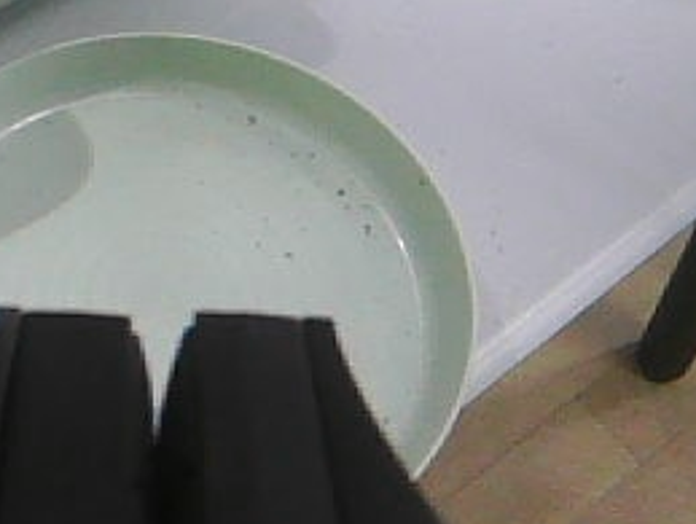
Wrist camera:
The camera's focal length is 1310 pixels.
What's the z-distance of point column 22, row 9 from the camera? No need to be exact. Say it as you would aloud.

Forty-six centimetres

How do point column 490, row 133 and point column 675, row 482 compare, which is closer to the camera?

Point column 490, row 133

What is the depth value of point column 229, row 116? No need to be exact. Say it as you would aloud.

Forty-four centimetres

